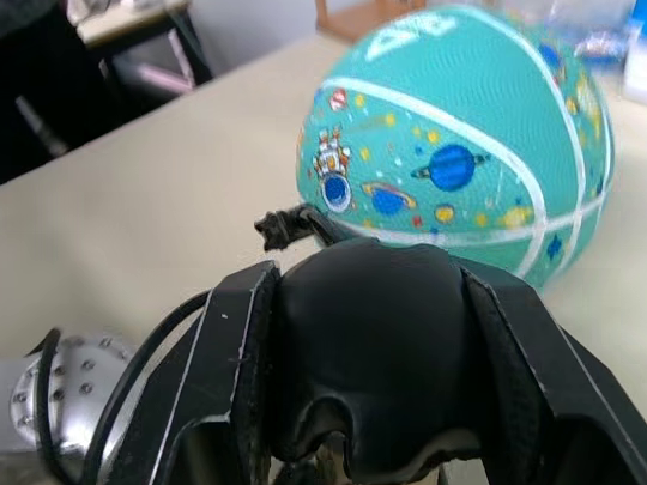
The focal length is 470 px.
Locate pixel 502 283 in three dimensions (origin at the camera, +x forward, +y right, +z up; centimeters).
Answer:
(7.6, 2.9, -0.7)

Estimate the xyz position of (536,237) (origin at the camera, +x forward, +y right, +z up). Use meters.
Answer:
(0.210, 0.096, 0.002)

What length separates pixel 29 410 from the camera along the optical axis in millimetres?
204

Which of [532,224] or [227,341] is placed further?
[532,224]

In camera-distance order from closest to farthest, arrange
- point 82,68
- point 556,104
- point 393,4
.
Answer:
point 556,104 < point 393,4 < point 82,68

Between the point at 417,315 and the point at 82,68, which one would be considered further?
the point at 82,68

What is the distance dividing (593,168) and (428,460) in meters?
0.190

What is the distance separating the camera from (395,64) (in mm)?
214

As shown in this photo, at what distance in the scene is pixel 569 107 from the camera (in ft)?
0.657

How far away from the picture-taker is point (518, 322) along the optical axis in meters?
0.066

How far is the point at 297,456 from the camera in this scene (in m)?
0.069

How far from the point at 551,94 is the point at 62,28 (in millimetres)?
937

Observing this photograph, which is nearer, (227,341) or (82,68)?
(227,341)

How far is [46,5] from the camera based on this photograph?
2.657 ft

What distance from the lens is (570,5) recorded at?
0.488 meters

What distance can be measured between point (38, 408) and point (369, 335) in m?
0.189

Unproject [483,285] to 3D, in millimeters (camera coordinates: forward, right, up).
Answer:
(76, 26, -7)

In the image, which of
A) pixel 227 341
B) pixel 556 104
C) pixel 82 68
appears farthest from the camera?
pixel 82 68

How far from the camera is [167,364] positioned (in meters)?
0.063

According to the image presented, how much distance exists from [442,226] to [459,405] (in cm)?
15.0

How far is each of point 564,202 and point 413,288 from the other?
16.1 centimetres

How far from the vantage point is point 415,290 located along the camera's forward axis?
75mm
